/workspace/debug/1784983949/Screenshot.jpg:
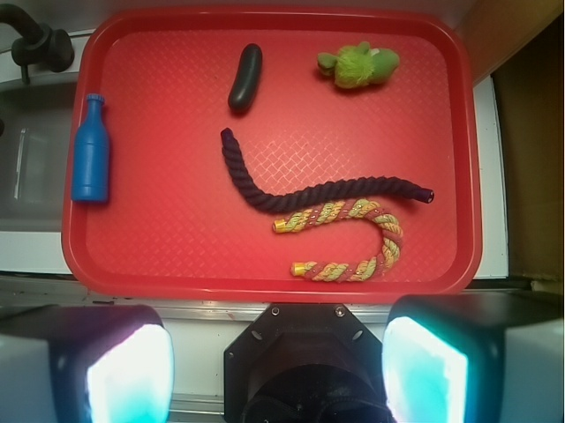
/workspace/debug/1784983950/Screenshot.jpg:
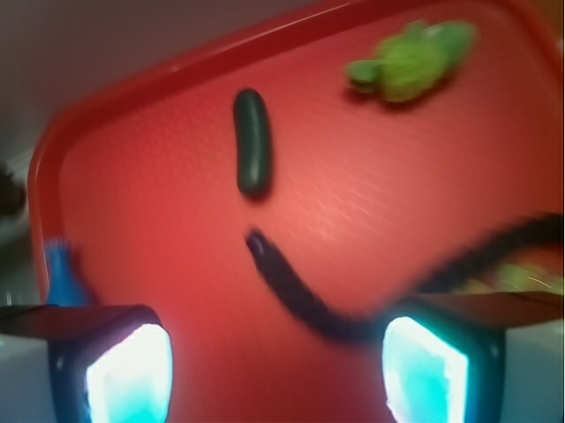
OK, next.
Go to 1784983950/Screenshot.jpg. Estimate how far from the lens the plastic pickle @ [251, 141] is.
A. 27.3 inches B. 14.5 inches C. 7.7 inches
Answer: C
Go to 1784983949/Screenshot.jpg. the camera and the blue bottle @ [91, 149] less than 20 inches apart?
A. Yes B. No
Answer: A
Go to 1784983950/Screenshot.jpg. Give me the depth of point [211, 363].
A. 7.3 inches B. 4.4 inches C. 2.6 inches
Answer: A
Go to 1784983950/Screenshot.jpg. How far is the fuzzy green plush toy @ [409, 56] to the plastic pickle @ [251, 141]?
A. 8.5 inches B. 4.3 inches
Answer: B
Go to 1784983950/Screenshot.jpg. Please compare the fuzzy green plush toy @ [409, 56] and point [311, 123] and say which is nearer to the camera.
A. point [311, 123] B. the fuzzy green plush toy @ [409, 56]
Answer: B
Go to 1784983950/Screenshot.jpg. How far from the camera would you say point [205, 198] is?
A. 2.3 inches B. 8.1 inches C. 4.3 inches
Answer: B
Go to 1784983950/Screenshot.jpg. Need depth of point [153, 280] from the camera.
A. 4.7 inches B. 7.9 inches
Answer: B
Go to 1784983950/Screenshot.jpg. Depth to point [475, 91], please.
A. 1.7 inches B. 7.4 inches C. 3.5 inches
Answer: B
